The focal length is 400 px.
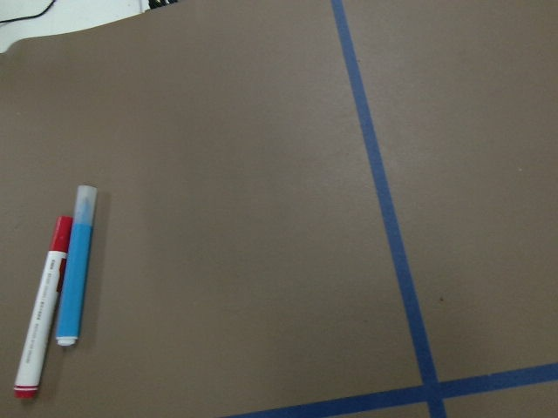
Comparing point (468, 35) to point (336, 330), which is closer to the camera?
point (336, 330)

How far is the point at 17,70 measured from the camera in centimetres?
43.7

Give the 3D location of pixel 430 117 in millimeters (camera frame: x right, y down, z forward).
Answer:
(125, -74, 333)

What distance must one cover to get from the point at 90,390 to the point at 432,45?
1.325 ft

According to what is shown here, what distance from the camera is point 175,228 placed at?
34.3 centimetres

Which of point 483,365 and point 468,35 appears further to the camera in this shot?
point 468,35

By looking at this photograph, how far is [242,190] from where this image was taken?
343 millimetres

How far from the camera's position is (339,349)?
288 millimetres

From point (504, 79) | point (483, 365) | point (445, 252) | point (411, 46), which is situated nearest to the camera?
point (483, 365)

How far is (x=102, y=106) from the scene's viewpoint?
40.2 cm

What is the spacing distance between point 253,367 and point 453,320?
0.15 meters

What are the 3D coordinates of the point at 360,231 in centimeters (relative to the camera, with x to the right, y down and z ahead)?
(6.3, 1.8, 31.3)

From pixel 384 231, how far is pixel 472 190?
7.4 cm

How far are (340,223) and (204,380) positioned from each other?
0.16m

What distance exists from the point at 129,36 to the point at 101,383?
0.34 metres

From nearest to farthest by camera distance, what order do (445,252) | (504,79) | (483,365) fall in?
(483,365) → (445,252) → (504,79)

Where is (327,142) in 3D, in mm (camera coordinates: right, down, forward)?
(41, -56, 343)

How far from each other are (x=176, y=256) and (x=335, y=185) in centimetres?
14.4

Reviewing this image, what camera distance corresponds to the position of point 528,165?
1.002 ft

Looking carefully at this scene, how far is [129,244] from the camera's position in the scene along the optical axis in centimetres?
34.6

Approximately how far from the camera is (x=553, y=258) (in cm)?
28.2

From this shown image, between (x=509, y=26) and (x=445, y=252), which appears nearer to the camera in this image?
(x=445, y=252)

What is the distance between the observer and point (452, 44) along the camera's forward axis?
13.85 inches
